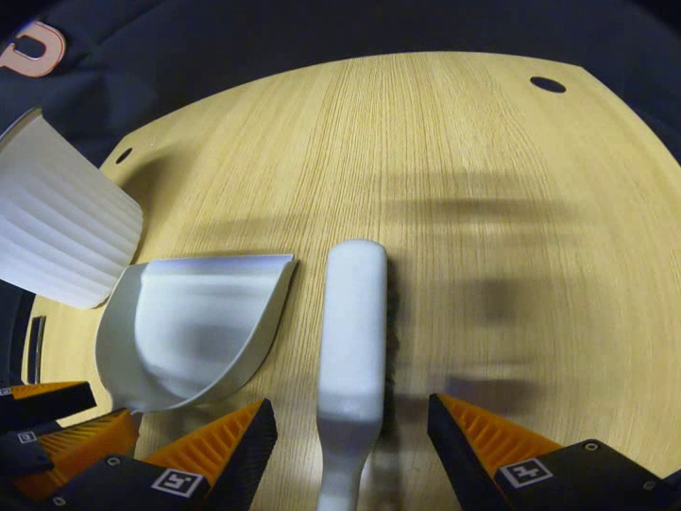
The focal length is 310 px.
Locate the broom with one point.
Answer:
(351,357)

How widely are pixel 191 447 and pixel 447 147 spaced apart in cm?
31.1

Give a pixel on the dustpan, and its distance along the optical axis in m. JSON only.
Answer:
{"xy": [191, 329], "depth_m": 0.235}

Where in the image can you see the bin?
(41, 211)

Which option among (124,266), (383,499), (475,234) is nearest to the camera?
(383,499)

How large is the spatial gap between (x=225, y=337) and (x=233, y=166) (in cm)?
22.5

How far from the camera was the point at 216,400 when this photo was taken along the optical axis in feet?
0.631

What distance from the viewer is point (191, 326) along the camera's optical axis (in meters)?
0.236

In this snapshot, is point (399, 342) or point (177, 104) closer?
point (399, 342)

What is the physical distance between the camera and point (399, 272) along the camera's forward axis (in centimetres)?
21.3

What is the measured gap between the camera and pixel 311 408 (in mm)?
180

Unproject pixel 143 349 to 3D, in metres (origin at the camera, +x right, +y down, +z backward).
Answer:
(-0.194, 0.100, -0.237)

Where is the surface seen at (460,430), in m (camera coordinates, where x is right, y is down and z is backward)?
(0.050, 0.081, -0.098)

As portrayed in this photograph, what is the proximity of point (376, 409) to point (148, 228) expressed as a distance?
348 mm

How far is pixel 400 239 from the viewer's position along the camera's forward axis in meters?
0.225

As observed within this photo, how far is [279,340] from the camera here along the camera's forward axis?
0.210 meters

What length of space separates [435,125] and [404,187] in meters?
0.105

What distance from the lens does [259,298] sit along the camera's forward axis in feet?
0.755

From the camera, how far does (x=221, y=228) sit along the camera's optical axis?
283 millimetres

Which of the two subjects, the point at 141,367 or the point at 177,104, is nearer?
the point at 141,367
